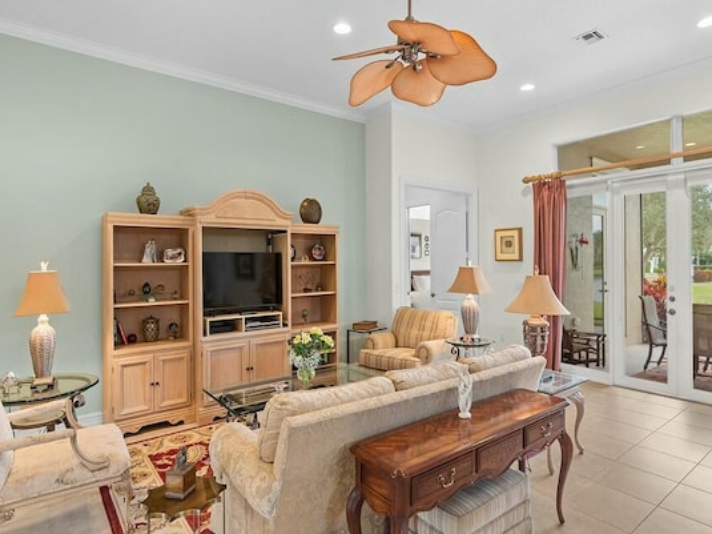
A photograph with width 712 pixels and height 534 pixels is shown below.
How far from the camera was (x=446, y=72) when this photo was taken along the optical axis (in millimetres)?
2590

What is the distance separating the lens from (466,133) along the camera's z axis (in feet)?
20.4

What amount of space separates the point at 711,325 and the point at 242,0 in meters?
5.23

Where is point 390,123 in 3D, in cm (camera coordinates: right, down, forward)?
(44, -179, 541)

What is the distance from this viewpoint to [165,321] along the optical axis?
14.4 feet

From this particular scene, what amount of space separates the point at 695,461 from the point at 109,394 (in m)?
4.64

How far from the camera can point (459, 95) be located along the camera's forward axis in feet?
16.6

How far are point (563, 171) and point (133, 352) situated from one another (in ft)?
16.7

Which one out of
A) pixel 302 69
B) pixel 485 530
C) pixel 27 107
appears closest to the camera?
pixel 485 530

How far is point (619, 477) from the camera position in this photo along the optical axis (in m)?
2.98

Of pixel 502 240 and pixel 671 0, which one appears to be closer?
pixel 671 0

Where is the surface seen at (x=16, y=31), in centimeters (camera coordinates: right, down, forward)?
(-274, -191, 365)

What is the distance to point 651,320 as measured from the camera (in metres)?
4.82

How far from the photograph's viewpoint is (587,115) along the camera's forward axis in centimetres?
509

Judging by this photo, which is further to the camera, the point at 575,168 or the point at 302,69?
the point at 575,168

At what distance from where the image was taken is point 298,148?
529 cm

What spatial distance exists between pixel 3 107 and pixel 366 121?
12.3 ft

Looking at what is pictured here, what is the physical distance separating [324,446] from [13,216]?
3.40 metres

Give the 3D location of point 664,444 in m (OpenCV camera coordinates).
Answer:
(2.49, 1.42, 3.49)

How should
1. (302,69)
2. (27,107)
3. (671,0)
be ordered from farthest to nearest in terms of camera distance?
(302,69) → (27,107) → (671,0)

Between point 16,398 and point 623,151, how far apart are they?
6.04m

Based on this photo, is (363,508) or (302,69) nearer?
(363,508)

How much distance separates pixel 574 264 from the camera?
5.42m
